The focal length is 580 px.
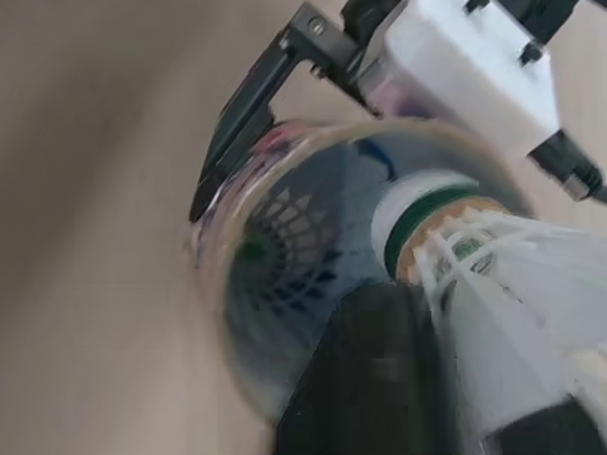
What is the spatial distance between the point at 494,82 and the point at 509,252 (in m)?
0.064

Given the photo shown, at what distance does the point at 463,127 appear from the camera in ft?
0.458

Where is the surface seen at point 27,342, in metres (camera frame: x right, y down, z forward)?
(-0.088, 0.037, 0.195)

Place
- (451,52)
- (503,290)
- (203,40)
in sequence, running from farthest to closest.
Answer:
1. (203,40)
2. (451,52)
3. (503,290)

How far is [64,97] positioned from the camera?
0.227 meters

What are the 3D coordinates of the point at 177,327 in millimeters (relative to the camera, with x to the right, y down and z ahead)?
(-46, 37, 220)

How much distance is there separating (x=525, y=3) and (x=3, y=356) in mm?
197

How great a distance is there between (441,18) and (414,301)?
0.083m

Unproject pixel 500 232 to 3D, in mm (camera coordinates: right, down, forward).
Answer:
(30, 1, 86)

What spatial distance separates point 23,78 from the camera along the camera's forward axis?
22.2 cm

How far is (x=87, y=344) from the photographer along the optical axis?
0.666ft

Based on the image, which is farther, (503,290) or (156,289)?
(156,289)

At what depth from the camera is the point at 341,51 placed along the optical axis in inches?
6.29

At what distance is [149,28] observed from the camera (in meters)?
0.254

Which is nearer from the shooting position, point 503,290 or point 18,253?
point 503,290

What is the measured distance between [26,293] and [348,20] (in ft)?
0.446

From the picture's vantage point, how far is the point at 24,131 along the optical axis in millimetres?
216

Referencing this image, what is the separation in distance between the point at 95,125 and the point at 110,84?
0.066ft

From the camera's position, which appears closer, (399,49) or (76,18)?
(399,49)

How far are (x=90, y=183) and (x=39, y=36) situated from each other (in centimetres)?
6.1

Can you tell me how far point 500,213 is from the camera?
0.320ft

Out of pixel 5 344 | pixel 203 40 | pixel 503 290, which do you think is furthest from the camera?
pixel 203 40

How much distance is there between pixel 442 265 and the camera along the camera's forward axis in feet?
0.283
